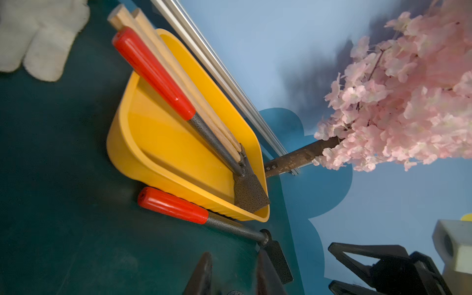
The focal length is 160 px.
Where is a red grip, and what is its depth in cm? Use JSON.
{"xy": [128, 43], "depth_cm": 15.7}
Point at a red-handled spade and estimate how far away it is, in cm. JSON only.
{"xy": [251, 199], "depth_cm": 37.5}
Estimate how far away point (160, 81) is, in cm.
19.0
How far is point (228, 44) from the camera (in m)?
0.38
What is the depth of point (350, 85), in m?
0.36
